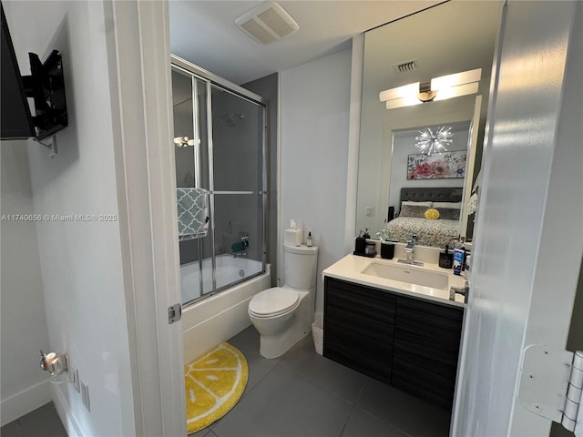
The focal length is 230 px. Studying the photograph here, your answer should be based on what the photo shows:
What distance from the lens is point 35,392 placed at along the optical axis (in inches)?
57.0

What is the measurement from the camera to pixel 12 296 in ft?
4.47

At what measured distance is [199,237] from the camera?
2035 mm

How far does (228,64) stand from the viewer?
2135mm

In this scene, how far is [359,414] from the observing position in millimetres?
1407

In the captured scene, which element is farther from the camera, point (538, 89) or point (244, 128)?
point (244, 128)

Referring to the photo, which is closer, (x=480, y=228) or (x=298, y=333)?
(x=480, y=228)

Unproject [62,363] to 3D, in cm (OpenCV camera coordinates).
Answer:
(-117, 74, 120)

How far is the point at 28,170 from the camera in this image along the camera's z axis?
1.36 metres

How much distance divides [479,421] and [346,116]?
6.44 ft

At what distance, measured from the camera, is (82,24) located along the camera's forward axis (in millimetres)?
673

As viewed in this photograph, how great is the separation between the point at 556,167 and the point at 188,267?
7.90 ft

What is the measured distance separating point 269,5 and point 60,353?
2309 millimetres

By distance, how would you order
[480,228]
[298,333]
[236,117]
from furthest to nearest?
1. [236,117]
2. [298,333]
3. [480,228]

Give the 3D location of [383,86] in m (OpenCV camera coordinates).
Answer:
(0.68, -0.98, 1.74)

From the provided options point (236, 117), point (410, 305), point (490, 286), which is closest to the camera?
point (490, 286)

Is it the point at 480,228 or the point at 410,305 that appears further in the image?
the point at 410,305

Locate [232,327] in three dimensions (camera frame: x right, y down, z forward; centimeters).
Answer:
(-54, 100, 215)

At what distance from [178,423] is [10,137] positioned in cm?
118

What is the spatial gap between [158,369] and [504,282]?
0.95 m

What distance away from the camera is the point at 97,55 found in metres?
0.62

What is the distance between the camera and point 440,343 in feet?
3.87

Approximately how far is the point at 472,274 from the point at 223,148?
2269 mm
